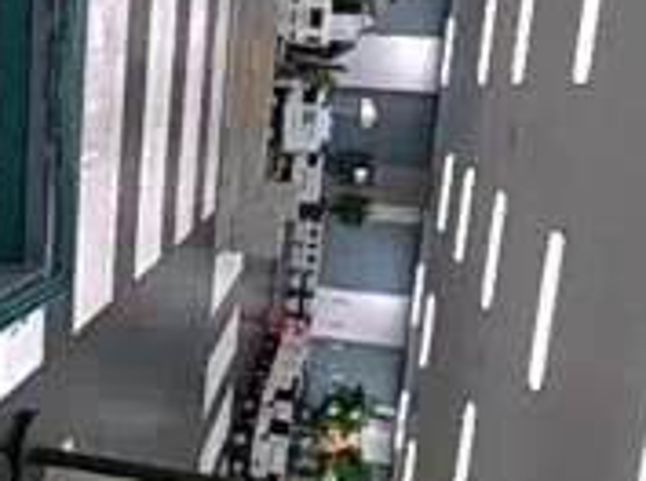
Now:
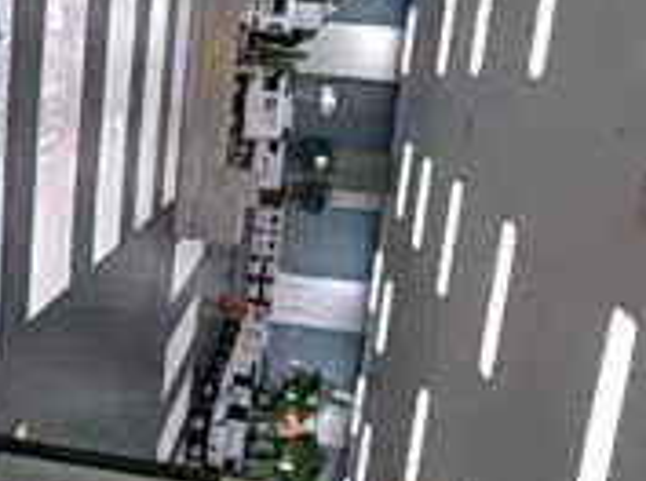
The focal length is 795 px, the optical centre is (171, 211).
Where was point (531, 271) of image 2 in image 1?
[578, 279]
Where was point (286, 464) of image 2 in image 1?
[330, 480]
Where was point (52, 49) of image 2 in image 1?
[94, 66]
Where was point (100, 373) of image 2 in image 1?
[143, 387]
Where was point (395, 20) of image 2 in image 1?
[434, 30]
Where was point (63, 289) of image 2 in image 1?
[106, 304]
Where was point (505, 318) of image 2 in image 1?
[554, 330]
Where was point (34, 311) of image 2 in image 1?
[78, 326]
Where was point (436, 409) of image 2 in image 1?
[482, 424]
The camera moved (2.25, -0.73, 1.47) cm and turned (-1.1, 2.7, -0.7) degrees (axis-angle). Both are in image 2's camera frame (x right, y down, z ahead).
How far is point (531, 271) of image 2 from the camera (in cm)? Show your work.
Match in image 1: (578, 279)
Lens distortion: small
With the camera's turn undone = (578, 279) rotated by (1.1, -2.7, 0.7) degrees = (530, 267)
Parallax in y = 267 - 271 = -4 px, too small to triangulate
Estimated depth ≈ 560.5 cm
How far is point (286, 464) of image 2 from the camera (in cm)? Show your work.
Match in image 1: (330, 480)
Lens distortion: small
With the camera's turn undone = (330, 480) rotated by (1.1, -2.7, 0.7) degrees = (287, 463)
Parallax in x = 287 - 286 = 1 px, too small to triangulate
Estimated depth ≈ 1038.4 cm
